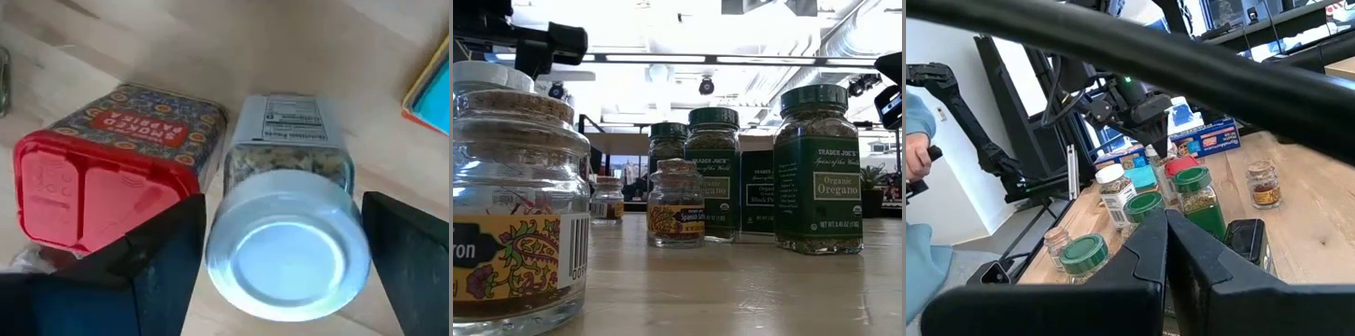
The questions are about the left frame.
Fingertips to the white-lidded jar at (285,231): how far?
About 23 mm

